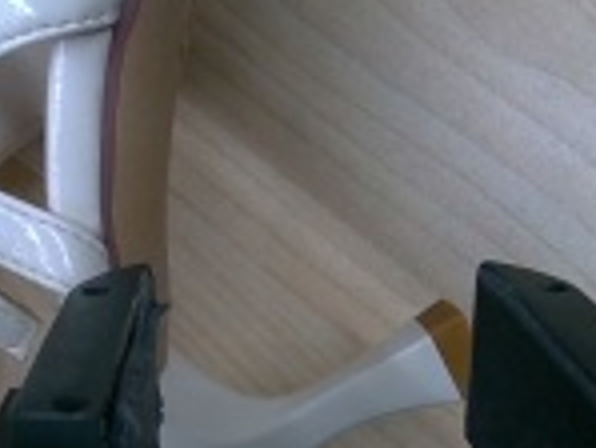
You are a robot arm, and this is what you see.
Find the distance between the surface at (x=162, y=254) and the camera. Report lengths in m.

0.135 metres

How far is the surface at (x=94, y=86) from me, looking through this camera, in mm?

118 millimetres

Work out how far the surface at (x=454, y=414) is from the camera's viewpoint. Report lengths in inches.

7.1 inches

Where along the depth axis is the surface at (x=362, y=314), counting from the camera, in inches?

7.0 inches

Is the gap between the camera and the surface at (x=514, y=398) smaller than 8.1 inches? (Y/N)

Y

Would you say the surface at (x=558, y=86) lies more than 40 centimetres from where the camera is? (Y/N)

N

